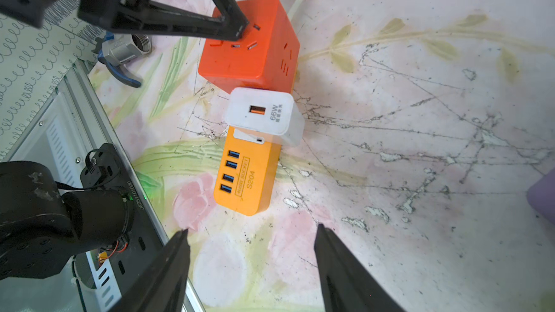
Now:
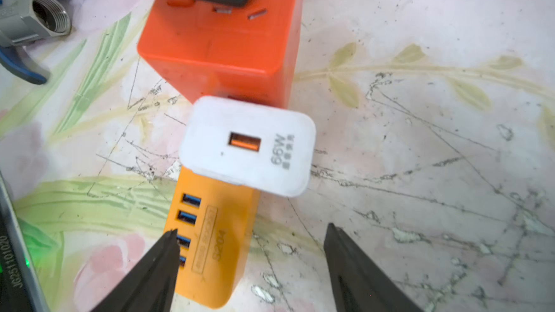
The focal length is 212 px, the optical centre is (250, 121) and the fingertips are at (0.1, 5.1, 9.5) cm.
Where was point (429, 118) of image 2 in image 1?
[408, 72]
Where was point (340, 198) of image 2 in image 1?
[341, 137]
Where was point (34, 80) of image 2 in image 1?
[135, 84]
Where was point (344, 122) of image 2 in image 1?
[343, 84]
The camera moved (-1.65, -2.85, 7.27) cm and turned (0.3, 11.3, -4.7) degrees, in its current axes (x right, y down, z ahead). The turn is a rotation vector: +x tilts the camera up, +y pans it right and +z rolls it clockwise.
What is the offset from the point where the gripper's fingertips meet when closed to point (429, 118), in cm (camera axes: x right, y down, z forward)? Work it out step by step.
Match in image 1: (408, 72)
Lens distortion: small
With the camera's turn undone = (408, 72) rotated by (-0.3, -11.3, 4.7) degrees = (353, 89)
Parallax in x = 353 - 429 = -76 px
Pixels from centre = 353 - 250 = 103 px
Depth = (focal length * move right - pixels from centre * move ahead) / parallax = (212 * (-1.65) - 103 * 7.27) / (-76) = (-349.8 - 748.81) / (-76) = -1098.61 / (-76) = 14.5 cm
Right of the camera = (x - centre x) * depth / focal length = (429 - 250) * 14.5 / 212 = 12.2 cm
Down from the camera = (y - centre y) * depth / focal length = (118 - 121) * 14.5 / 212 = -0.2 cm
Offset = (right, down, depth) - fingertips = (12.2, -0.2, 14.5) - (0.1, 5.1, 9.5) = (12.1, -5.3, 5.0) cm
Between the fingers? no
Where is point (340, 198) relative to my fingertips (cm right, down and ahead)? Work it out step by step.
Match in image 1: (341, 137)
Lens distortion: small
With the camera's turn undone = (341, 137) rotated by (-0.3, -11.3, 4.7) degrees = (293, 142)
Parallax in y = 142 - 198 = -56 px
Pixels from centre = 142 - 121 = 21 px
Depth = (focal length * move down - pixels from centre * move ahead) / parallax = (212 * (-2.85) - 21 * 7.27) / (-56) = (-604.2 - 152.67) / (-56) = -756.87 / (-56) = 13.5 cm
Right of the camera ≈ 5.7 cm
Down from the camera ≈ 4.6 cm
Offset = (right, down, depth) - fingertips = (5.7, 4.6, 13.5) - (0.1, 5.1, 9.5) = (5.6, -0.5, 4.0) cm
Between the fingers? no
